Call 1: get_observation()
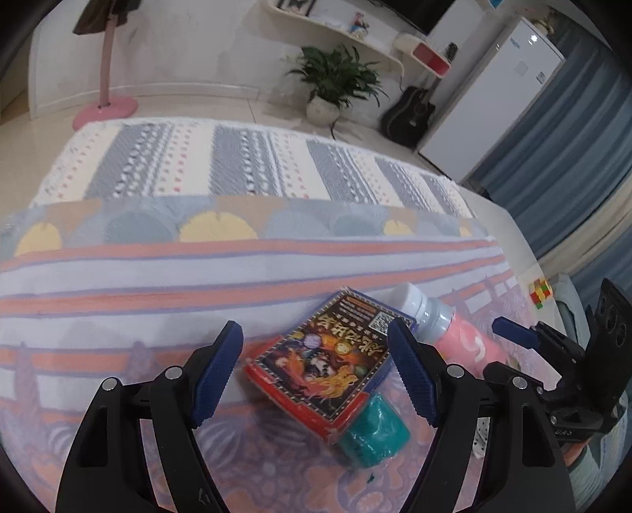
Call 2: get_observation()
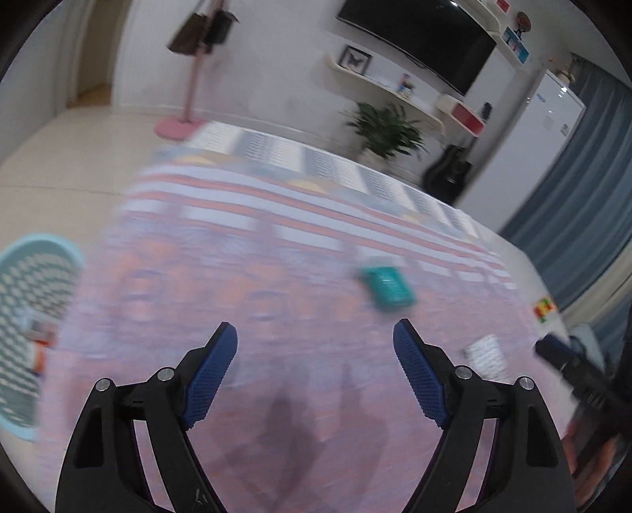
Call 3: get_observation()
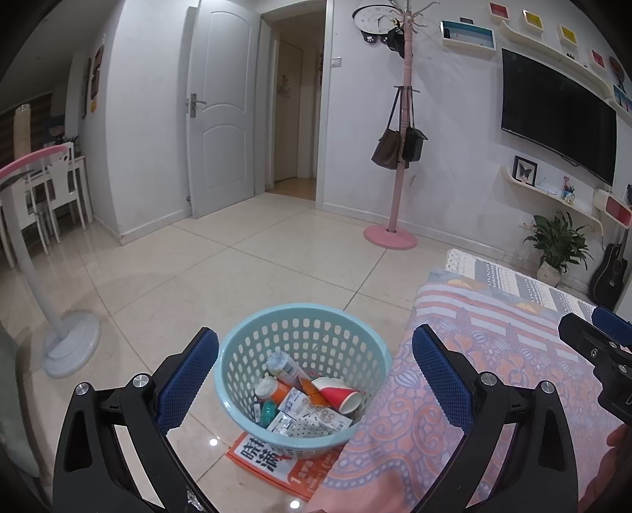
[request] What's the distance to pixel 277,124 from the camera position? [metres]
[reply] 2.696 m
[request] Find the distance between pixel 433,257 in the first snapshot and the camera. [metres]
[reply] 0.268 m
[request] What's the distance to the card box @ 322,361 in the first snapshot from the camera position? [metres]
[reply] 0.115 m
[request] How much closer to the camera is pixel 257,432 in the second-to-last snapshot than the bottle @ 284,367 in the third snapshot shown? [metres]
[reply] 0.309 m
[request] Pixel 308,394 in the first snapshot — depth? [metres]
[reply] 0.099 m
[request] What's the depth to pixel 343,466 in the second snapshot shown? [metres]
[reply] 0.122 m
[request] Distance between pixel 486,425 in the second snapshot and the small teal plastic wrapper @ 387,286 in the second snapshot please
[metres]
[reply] 0.209 m
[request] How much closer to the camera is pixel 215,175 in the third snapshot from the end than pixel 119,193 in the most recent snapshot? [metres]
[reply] 1.023 m
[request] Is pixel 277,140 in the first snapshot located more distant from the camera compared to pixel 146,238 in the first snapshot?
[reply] Yes
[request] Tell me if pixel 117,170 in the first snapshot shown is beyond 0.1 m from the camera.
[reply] Yes
